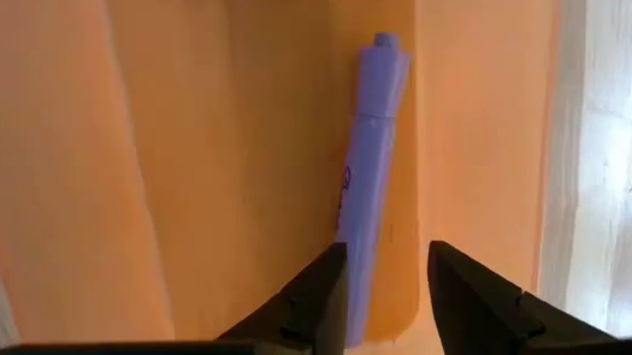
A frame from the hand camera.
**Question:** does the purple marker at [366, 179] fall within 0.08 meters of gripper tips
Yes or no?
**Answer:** yes

